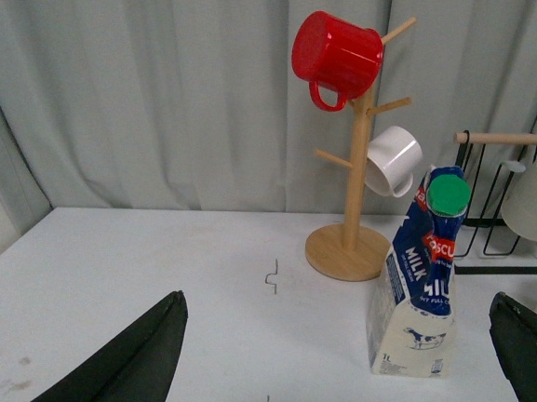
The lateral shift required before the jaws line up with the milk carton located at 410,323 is 9 centimeters right.
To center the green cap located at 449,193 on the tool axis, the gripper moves 10 centimeters right and 5 centimeters down.
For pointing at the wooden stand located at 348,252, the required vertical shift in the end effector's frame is down.
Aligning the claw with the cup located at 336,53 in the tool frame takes 3 centimeters right and 3 centimeters up.
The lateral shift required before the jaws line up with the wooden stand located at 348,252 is 6 centimeters right.
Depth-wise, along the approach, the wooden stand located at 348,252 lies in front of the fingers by 35 centimeters.
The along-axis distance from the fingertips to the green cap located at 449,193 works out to 17 centimeters.
